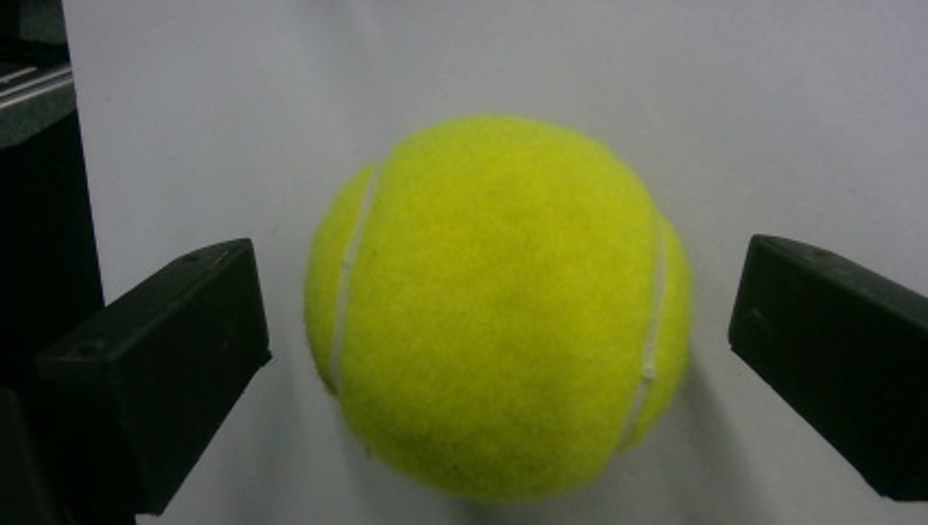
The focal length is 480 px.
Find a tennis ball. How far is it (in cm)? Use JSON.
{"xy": [497, 278], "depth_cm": 6.1}
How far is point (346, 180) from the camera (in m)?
0.140
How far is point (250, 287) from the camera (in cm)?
8.7
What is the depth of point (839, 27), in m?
0.142
